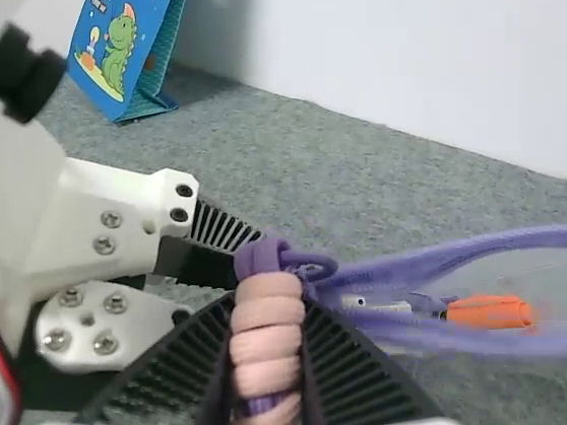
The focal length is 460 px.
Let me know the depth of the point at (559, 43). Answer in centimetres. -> 41.7
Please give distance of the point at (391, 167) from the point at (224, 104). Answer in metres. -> 0.247
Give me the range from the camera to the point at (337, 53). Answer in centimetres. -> 55.3
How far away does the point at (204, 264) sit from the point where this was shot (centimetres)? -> 15.2
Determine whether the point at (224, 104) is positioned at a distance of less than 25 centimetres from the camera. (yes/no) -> No.
